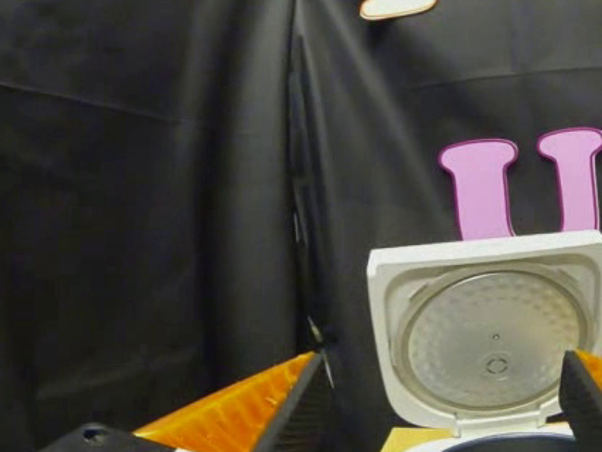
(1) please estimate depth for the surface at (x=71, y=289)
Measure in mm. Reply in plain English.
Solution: The range from the camera to the surface at (x=71, y=289) is 470 mm.
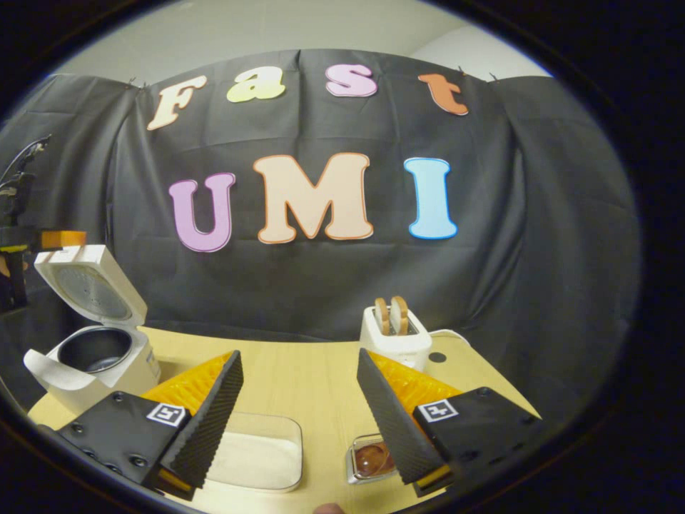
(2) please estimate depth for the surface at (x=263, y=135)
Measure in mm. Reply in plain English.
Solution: The range from the camera to the surface at (x=263, y=135) is 654 mm.
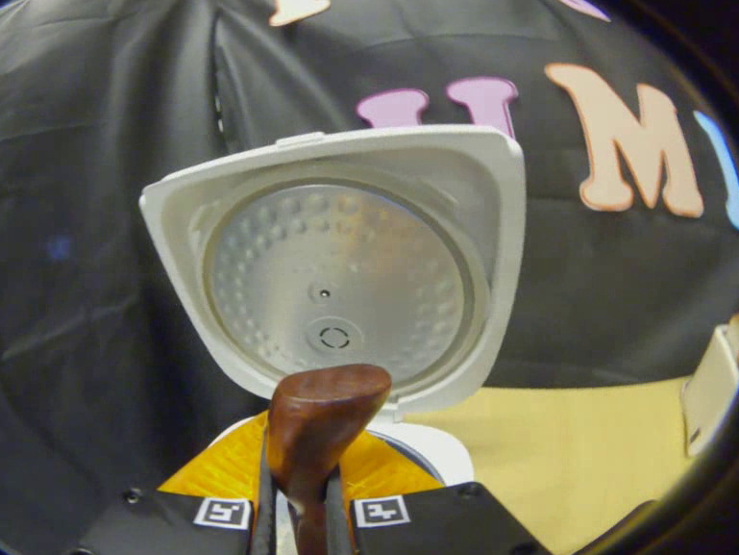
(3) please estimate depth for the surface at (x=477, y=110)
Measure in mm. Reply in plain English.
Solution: The range from the camera to the surface at (x=477, y=110) is 460 mm.
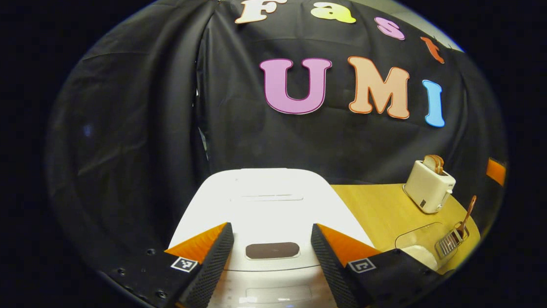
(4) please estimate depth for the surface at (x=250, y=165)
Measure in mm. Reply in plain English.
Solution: The range from the camera to the surface at (x=250, y=165) is 704 mm.
